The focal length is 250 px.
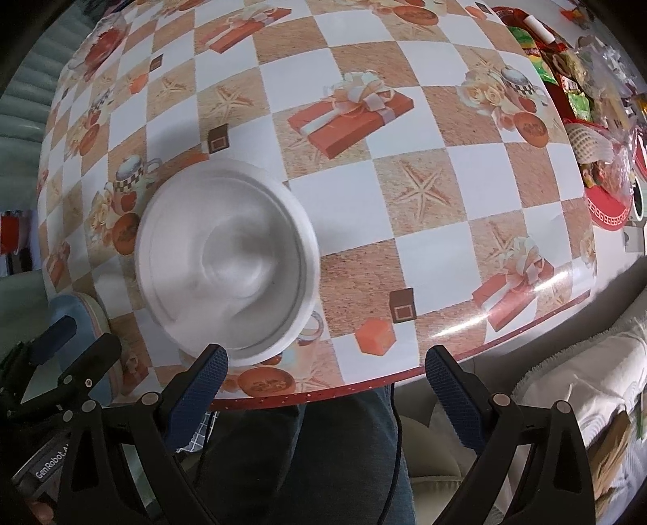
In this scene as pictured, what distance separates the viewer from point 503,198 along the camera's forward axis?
16.9 cm

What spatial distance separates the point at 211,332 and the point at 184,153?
0.515ft

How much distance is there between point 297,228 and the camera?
0.430 feet

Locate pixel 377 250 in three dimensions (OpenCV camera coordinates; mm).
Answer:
(39, -18, 183)

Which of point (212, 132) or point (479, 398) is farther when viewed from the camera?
point (212, 132)

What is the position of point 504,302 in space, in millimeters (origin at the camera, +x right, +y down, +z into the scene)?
(159, 24, 180)

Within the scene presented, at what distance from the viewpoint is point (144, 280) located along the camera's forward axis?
14.4cm

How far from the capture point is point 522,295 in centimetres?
17.8

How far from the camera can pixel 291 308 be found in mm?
149

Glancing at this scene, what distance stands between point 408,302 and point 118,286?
0.29 meters

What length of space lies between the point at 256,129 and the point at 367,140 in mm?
89

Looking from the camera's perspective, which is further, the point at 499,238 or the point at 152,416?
the point at 499,238

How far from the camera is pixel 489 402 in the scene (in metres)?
0.06

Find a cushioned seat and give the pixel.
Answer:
(586, 364)

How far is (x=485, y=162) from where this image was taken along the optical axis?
0.546ft

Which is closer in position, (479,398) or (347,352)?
(479,398)

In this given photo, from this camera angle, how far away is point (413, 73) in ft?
0.52
